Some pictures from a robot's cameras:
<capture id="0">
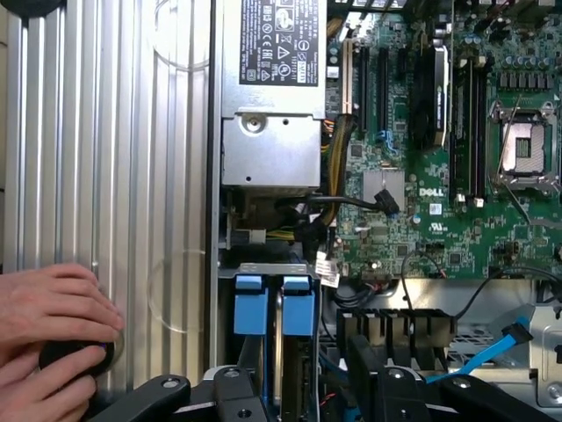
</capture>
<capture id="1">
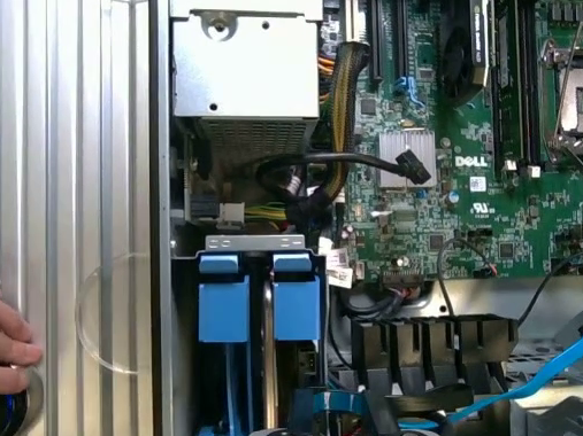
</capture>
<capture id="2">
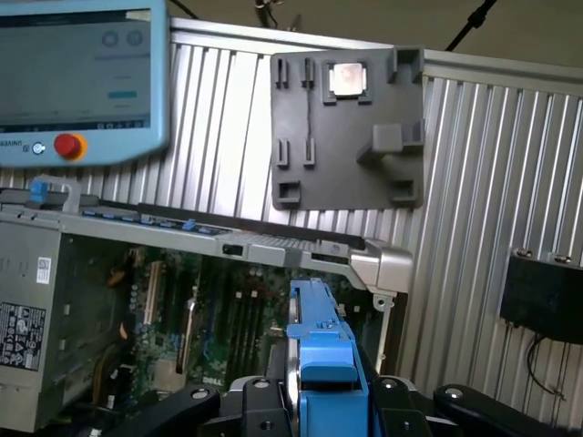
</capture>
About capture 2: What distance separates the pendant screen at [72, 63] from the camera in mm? The distance from the camera to the pendant screen at [72, 63] is 485 mm.
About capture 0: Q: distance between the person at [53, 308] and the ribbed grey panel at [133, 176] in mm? The 3D distance between the person at [53, 308] and the ribbed grey panel at [133, 176] comes to 155 mm.
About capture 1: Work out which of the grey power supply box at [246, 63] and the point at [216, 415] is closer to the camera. Comparing the grey power supply box at [246, 63] and the point at [216, 415], the smaller distance from the camera belongs to the grey power supply box at [246, 63].
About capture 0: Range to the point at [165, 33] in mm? The camera is separated from the point at [165, 33] by 389 mm.
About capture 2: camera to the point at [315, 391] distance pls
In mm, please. The point at [315, 391] appears at a camera distance of 99 mm.
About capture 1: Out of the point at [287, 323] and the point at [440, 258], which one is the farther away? Of the point at [287, 323] and the point at [440, 258], the more remote from the camera is the point at [440, 258].
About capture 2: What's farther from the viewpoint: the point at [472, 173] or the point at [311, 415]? Of the two, the point at [472, 173] and the point at [311, 415], the farther is the point at [472, 173].
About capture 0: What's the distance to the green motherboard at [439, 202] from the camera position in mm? The green motherboard at [439, 202] lies at roughly 374 mm from the camera.
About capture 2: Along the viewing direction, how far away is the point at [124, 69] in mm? The scene depth at the point at [124, 69] is 478 mm.
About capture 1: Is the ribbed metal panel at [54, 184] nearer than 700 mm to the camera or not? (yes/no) Yes
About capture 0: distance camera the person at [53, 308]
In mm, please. The person at [53, 308] lies at roughly 323 mm from the camera.
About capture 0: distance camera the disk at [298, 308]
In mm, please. The camera sees the disk at [298, 308] at a depth of 231 mm.
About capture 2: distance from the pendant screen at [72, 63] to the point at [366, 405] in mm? In the real scene, the pendant screen at [72, 63] and the point at [366, 405] are separated by 569 mm, point to point.
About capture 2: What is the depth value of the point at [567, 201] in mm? The depth of the point at [567, 201] is 482 mm.
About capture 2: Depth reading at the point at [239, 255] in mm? The scene depth at the point at [239, 255] is 337 mm.
